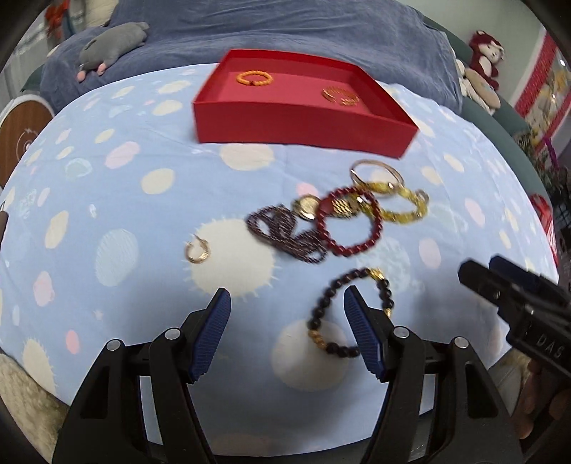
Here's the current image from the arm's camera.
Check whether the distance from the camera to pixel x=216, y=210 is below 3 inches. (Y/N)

N

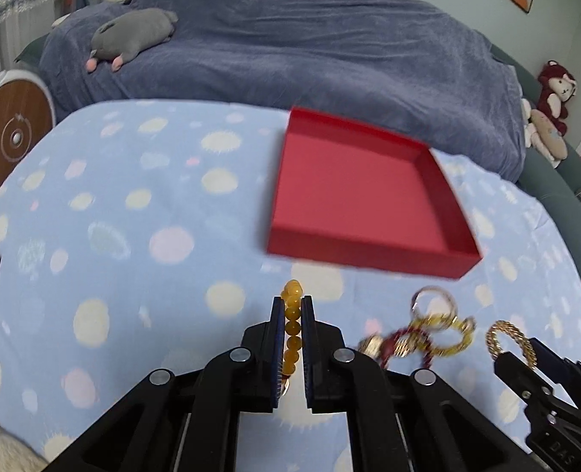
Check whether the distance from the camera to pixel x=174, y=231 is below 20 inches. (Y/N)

Y

